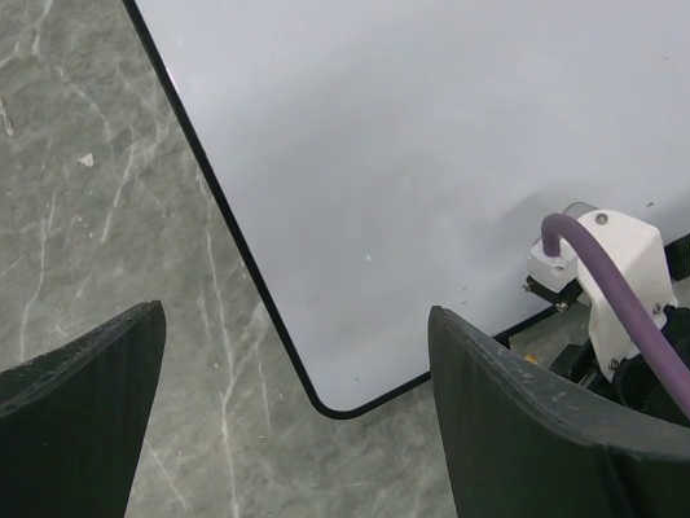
[request] What distance is the surface at <66, 289> from the camera at?
[reply] 397 mm, roughly.
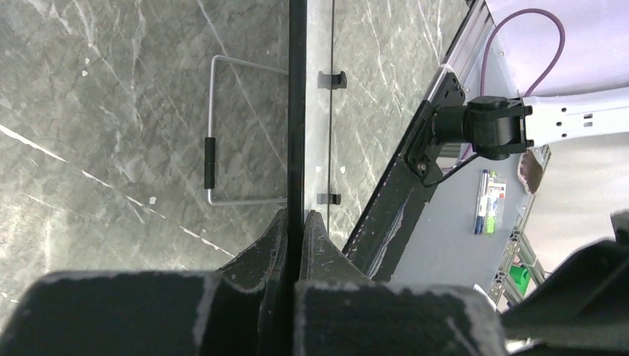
[request] What distance is the surface at <570, 313> from the camera at?
[reply] 158 mm, roughly.
